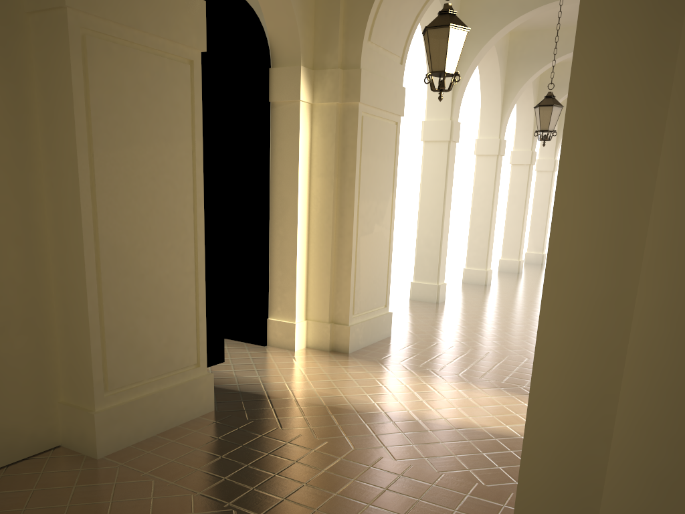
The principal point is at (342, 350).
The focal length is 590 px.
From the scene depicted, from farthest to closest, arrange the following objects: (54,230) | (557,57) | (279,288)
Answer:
(557,57) > (279,288) > (54,230)

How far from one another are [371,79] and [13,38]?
16.3 ft

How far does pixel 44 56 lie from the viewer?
451cm

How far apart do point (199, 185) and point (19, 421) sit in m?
2.71

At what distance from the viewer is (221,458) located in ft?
17.3

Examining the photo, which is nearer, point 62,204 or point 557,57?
point 62,204

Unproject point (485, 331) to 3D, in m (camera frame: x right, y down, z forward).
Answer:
(2.66, -0.35, 10.85)

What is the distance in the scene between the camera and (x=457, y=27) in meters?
5.64

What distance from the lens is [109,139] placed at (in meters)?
4.78

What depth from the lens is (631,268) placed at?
9.15 feet

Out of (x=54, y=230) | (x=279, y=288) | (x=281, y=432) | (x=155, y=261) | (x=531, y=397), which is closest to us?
(x=531, y=397)

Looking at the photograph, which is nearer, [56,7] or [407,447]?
[56,7]

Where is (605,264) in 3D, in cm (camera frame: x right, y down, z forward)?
(127, -42, 284)

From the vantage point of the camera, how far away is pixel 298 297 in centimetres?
883

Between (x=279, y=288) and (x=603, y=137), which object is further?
(x=279, y=288)

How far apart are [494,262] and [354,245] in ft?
52.0

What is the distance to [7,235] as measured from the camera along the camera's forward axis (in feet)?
15.2

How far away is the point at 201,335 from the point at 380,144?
14.8 ft

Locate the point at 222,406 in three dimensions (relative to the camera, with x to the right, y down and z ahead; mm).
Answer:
(-1336, 624, 6519)

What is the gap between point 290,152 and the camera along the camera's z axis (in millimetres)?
8321

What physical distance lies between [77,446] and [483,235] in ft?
44.8

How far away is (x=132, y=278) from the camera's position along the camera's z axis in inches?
205

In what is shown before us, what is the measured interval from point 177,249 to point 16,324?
1.56 meters
